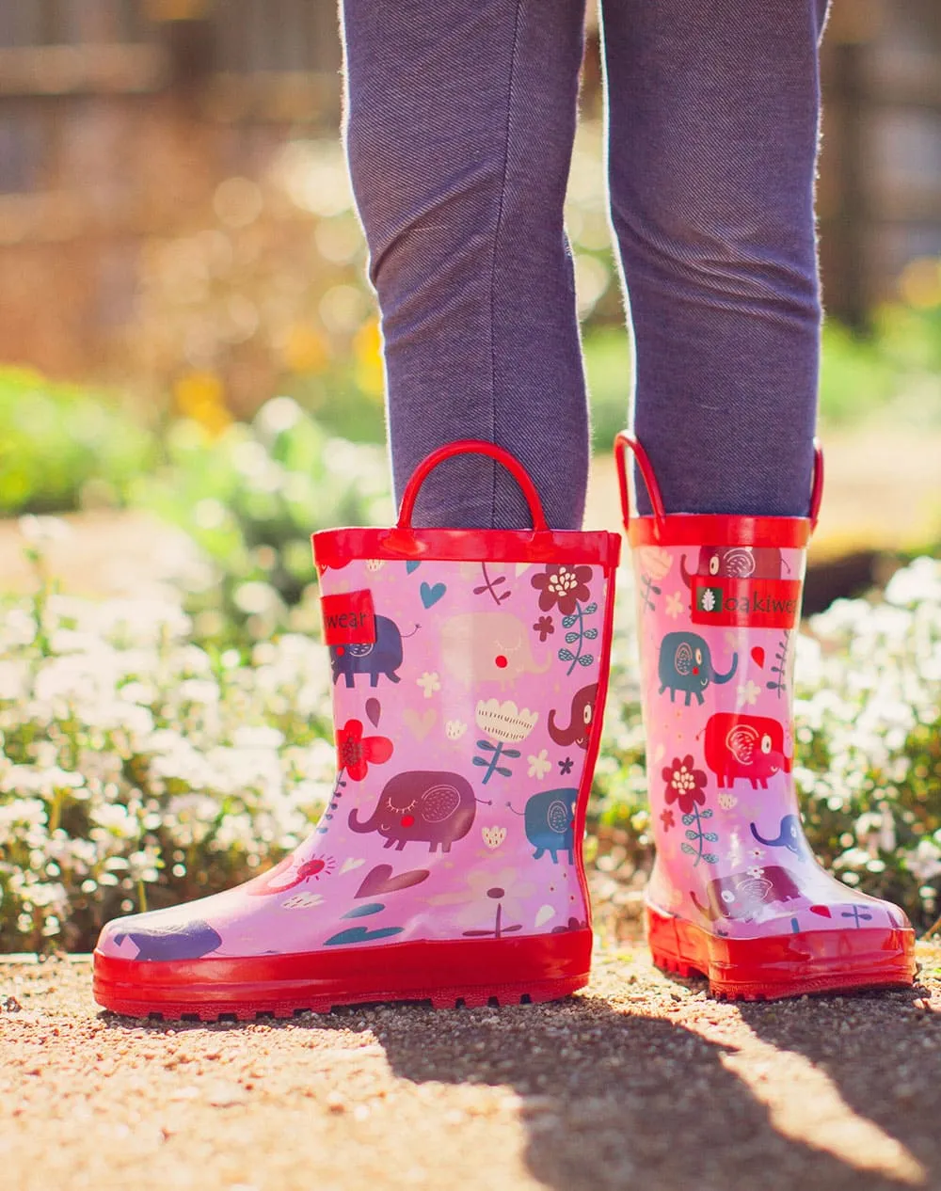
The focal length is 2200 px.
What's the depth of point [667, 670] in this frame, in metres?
The camera sees point [667, 670] at a depth of 0.895 m.
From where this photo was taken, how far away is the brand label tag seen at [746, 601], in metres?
The range from the camera to the brand label tag seen at [746, 601] is 0.871 m.
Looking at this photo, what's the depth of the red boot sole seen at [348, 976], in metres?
Along the camera's viewing axis, the red boot sole seen at [348, 976] is 0.828 m out.
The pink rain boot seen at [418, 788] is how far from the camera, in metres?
The pink rain boot seen at [418, 788] has a depth from the camera of 0.847 m.
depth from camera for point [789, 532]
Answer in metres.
Point [789, 532] appears at a camera distance of 0.877 m.
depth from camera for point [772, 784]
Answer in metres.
Seen from the camera, point [772, 784] lies at a depth of 0.871 m.
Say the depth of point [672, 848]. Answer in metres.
The camera sees point [672, 848] at a depth of 0.886 m.
